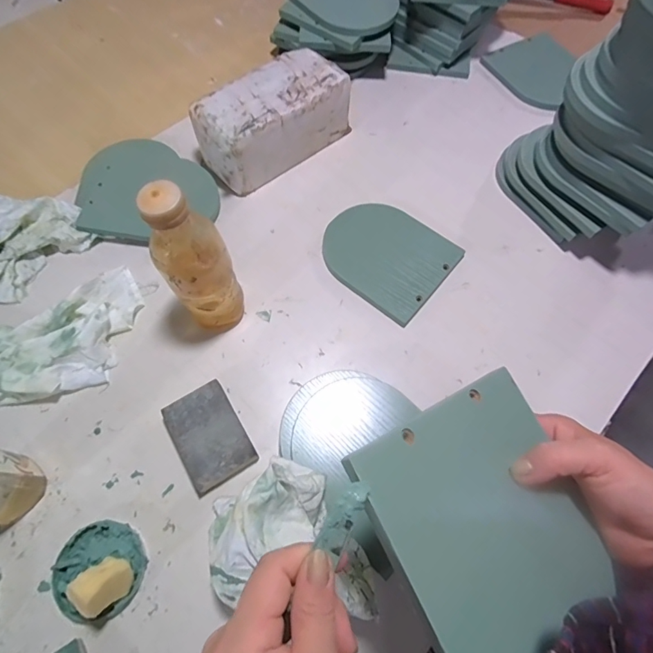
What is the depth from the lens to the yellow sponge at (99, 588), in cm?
36.7
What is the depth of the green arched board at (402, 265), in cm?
55.7
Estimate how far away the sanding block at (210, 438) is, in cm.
44.5
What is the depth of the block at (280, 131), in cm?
59.6
